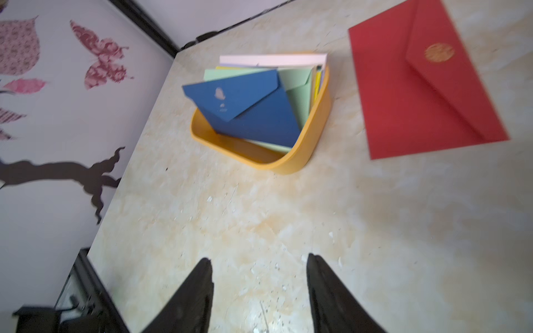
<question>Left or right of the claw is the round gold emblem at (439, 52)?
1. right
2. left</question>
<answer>1</answer>
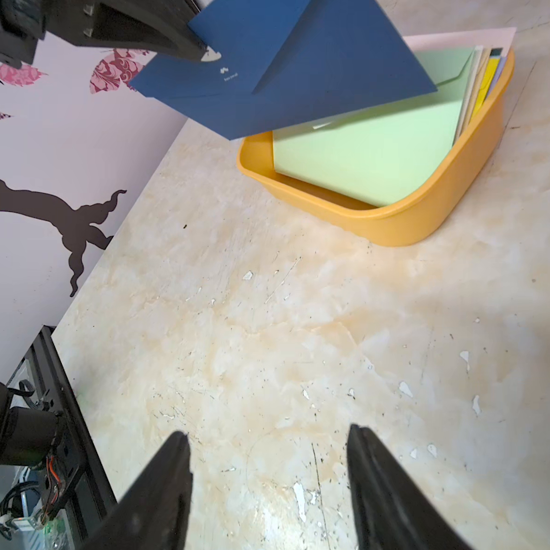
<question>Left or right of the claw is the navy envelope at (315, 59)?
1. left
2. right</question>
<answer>2</answer>
